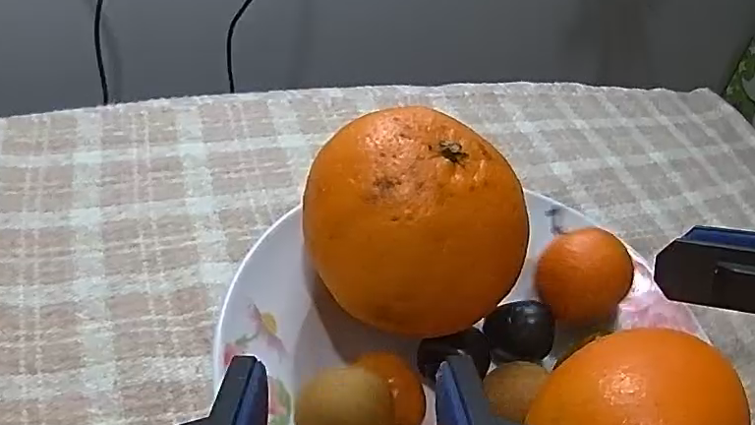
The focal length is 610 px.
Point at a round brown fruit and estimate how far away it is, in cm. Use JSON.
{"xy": [342, 418], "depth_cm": 15.3}
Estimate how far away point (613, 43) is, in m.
0.650
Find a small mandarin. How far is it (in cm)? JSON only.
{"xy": [583, 275], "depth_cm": 19.6}
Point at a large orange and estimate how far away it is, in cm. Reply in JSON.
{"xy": [416, 221], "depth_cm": 16.3}
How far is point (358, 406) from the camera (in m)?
0.155
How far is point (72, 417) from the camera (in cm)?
16.8
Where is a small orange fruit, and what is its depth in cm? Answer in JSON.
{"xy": [399, 389], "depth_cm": 17.3}
